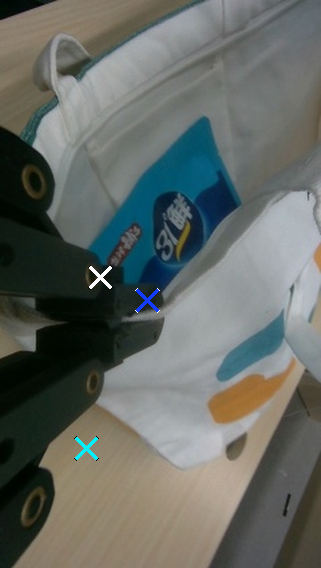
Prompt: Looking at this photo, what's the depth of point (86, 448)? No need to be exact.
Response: 0.26 m.

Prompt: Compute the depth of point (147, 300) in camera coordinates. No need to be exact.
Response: It's 0.10 m away.

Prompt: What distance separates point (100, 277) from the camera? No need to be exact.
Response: 0.07 m.

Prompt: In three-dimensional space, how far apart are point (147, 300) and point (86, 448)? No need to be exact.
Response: 0.23 m

